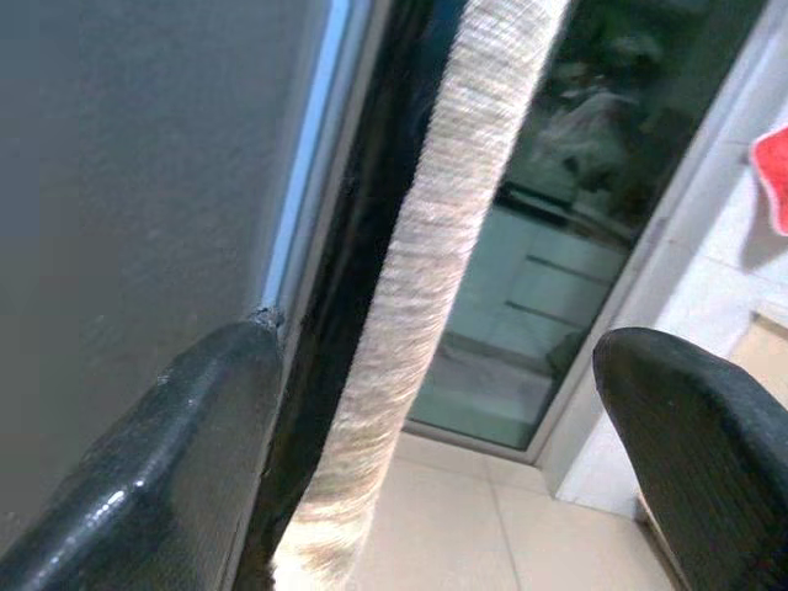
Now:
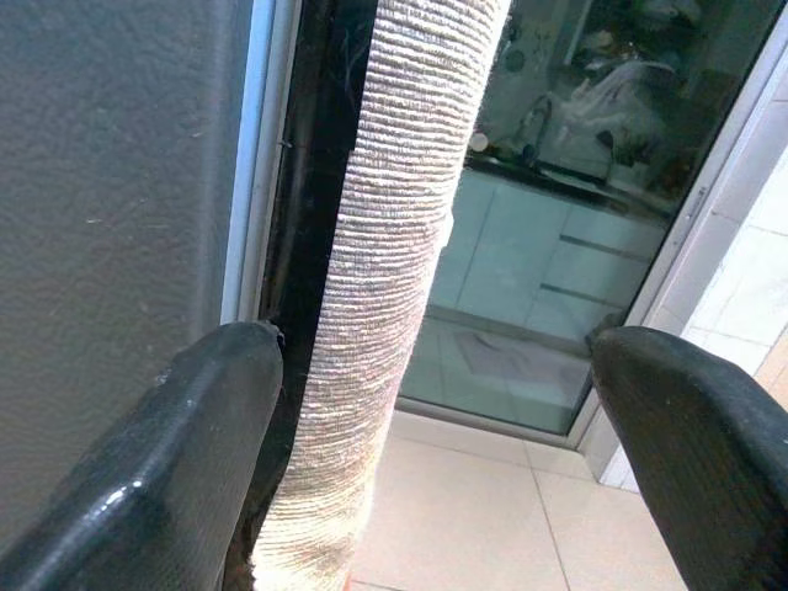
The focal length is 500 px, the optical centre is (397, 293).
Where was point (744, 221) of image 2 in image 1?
[697, 251]
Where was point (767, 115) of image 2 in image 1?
[720, 154]
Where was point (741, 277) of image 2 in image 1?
[693, 304]
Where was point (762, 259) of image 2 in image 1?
[713, 287]
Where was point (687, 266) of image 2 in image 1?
[645, 291]
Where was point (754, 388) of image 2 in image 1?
on the gripper
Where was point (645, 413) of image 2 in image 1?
on the gripper
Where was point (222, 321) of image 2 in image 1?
hidden
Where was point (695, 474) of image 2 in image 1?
on the gripper
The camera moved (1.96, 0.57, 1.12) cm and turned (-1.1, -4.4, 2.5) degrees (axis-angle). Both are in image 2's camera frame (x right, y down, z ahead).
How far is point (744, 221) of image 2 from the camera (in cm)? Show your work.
Match in image 1: (697, 251)
Lens distortion: small
Without the rotation = (697, 251) rotated by (1.1, 4.4, -2.5) degrees = (750, 224)
Disparity in x = 750 - 744 = 6 px, too small to triangulate
Depth by eye ≈ 96.1 cm
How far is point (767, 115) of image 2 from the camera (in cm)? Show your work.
Match in image 1: (720, 154)
Lens distortion: small
Without the rotation = (720, 154) rotated by (1.1, 4.4, -2.5) degrees = (772, 120)
Disparity in x = 772 - 767 = 5 px, too small to triangulate
Depth by eye ≈ 94.2 cm
